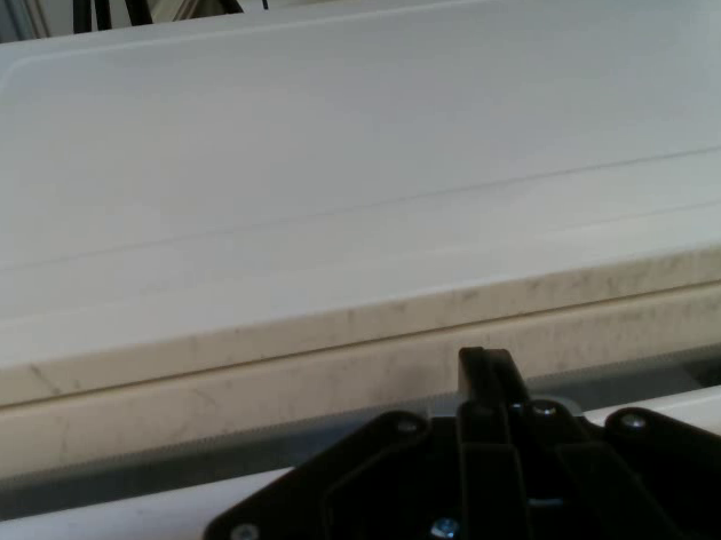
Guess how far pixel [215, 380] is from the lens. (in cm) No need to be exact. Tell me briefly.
Pixel [215, 380] lies at roughly 21 cm from the camera.
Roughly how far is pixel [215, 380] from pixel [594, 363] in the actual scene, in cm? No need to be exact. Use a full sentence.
Taking depth into account, pixel [215, 380] and pixel [594, 363] are 12 cm apart.
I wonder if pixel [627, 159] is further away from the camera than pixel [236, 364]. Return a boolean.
True
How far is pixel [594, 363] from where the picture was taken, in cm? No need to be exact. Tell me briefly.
Pixel [594, 363] sits 23 cm from the camera.
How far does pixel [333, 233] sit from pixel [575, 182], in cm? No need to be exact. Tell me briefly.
As the crow flies, pixel [575, 182] to pixel [333, 233] is 9 cm.
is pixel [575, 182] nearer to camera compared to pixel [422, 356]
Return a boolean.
False
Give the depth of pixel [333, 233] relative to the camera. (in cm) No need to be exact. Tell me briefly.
Measured from the camera, pixel [333, 233] is 24 cm away.
